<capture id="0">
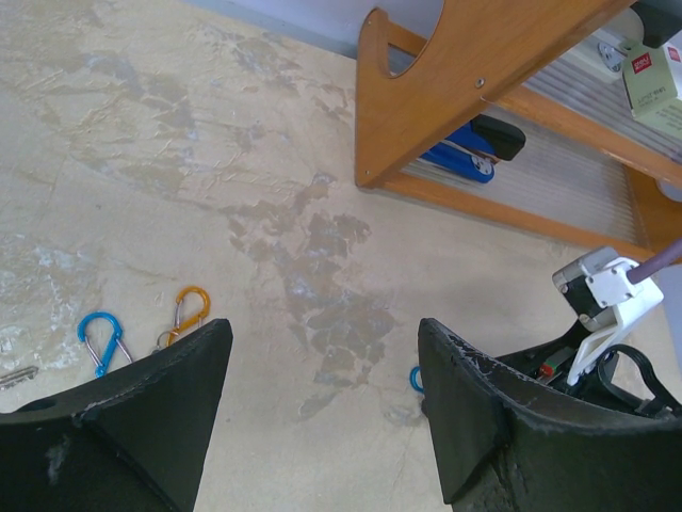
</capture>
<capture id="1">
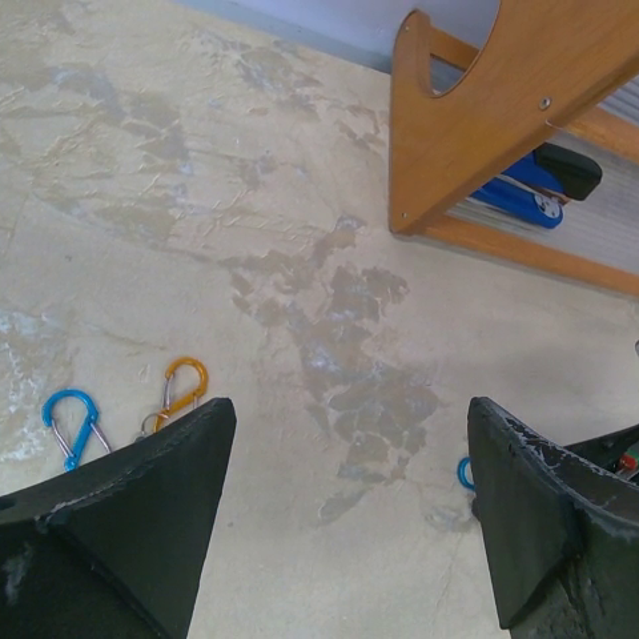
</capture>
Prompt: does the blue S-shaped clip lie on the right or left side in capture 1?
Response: Left

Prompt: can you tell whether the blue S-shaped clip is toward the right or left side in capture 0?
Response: Left

